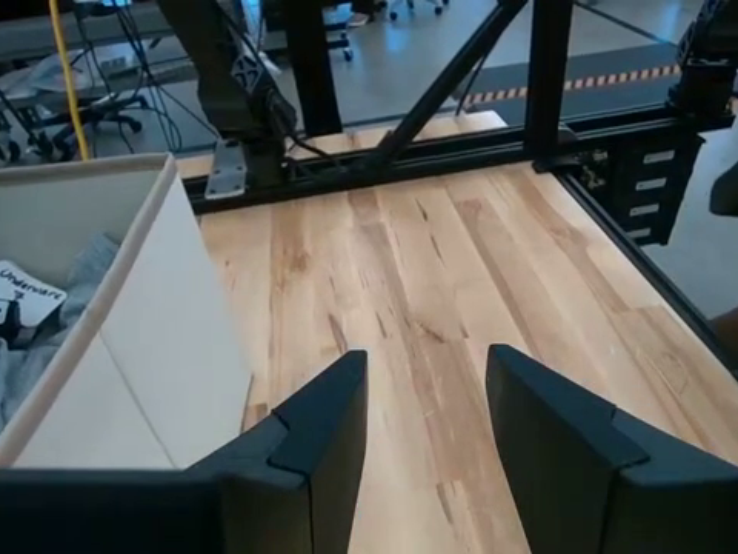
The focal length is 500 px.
Q1. i need the depth for point (x=248, y=330)
(Unit: mm) A rough figure will do.
A1. Depth: 481 millimeters.

Q2. i need the depth for point (x=329, y=488)
(Unit: mm) A rough figure will do.
A2. Depth: 64 millimeters.

Q3. i need the depth for point (x=266, y=513)
(Unit: mm) A rough figure will do.
A3. Depth: 41 millimeters.

